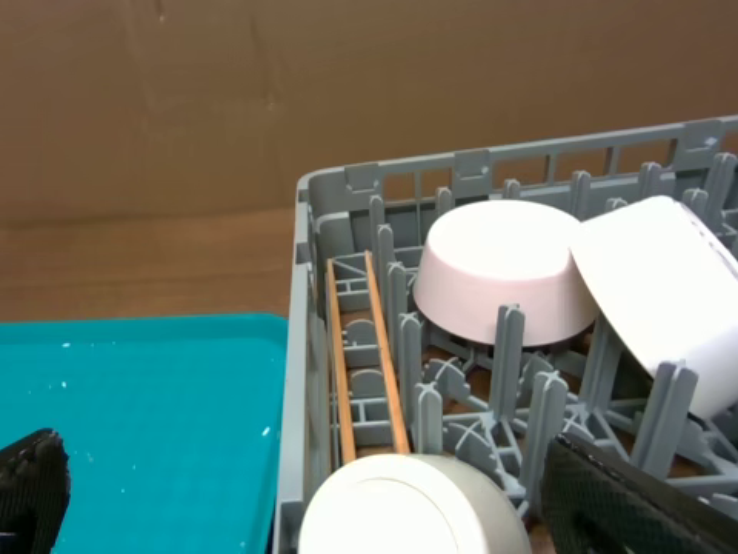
Operator: Do we move right or left to line up with the white bowl at 692,314?
Robot: Right.
Operator: If I wanted my jaws lined up with the teal tray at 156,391, how far would I slide sideways?
Robot: Left 0.110 m.
Operator: What's the along-axis gap between the gripper tips and the teal tray?
Robot: About 0.227 m.
Operator: How far forward until the jaws are level with the white bowl at 692,314?
Robot: About 0.117 m.
